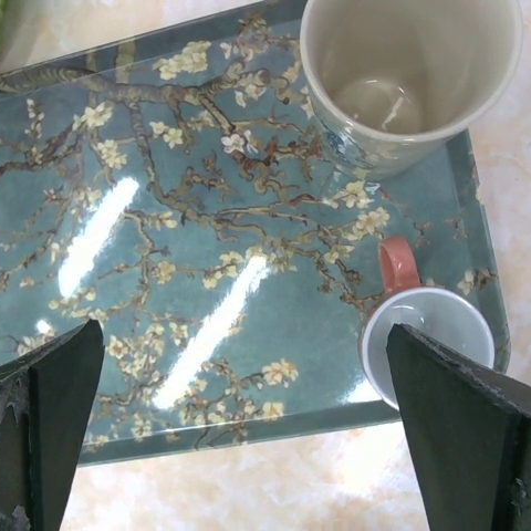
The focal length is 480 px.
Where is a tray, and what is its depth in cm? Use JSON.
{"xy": [121, 221], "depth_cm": 36.6}
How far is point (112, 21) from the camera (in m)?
0.374
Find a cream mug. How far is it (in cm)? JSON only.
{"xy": [408, 66], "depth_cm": 30.8}
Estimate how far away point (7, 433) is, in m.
0.090
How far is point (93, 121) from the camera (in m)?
0.370
